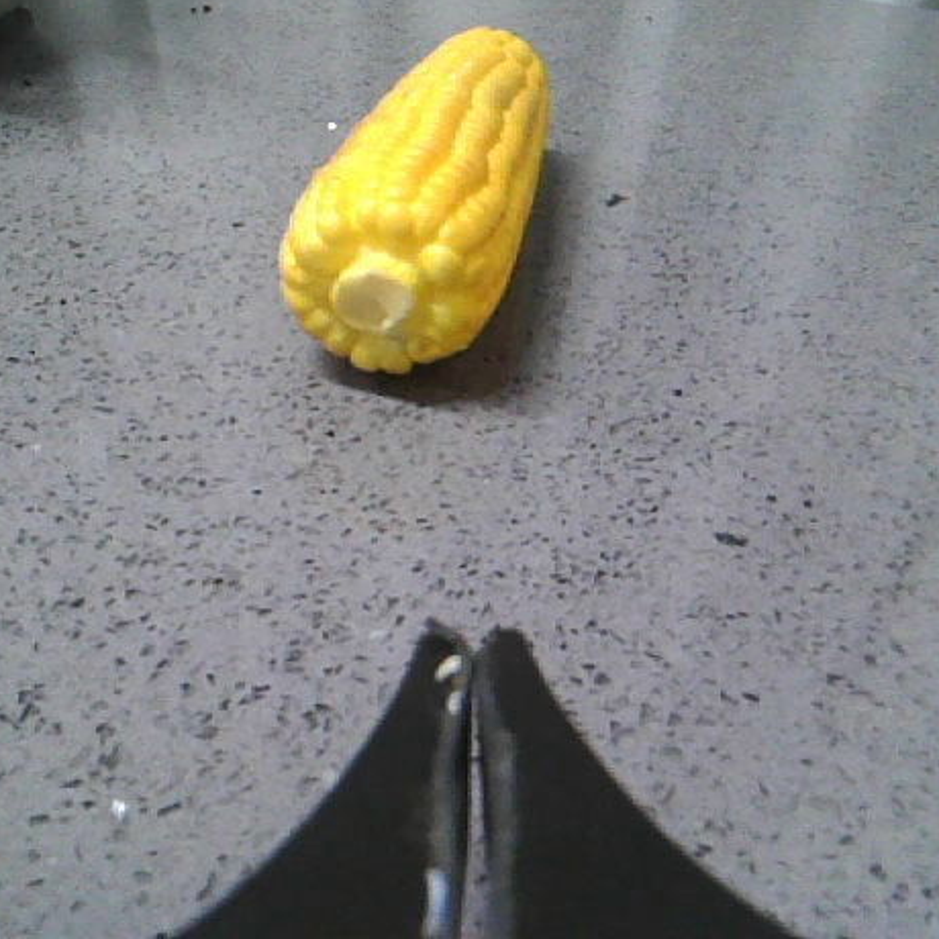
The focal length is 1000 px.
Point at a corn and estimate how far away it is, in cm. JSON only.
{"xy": [401, 243], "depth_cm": 20.3}
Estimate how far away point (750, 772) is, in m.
0.157
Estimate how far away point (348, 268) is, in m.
0.206
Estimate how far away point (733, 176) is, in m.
0.352
